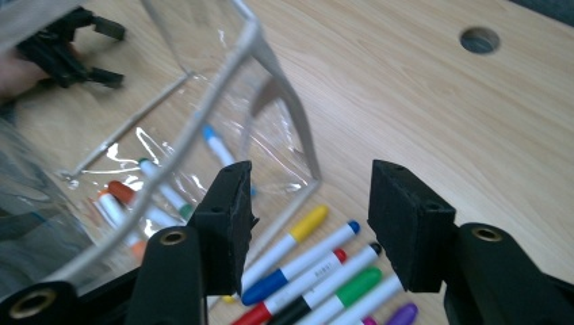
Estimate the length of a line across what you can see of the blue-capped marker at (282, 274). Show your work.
Real size: about 13.5 cm
Opposite edges: (242, 302), (358, 225)
Size in the image = sqrt((358 - 242)^2 + (302 - 225)^2) = 139 px
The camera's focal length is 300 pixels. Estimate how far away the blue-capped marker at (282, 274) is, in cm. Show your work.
Depth = focal length * real size / size in the image = 300 * 13.5 / 139 = 29.1 cm
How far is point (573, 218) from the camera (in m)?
0.289
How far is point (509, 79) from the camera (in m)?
0.358
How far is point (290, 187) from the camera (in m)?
0.330
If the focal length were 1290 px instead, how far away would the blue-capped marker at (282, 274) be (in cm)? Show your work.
Depth = focal length * real size / size in the image = 1290 * 13.5 / 139 = 125.3 cm
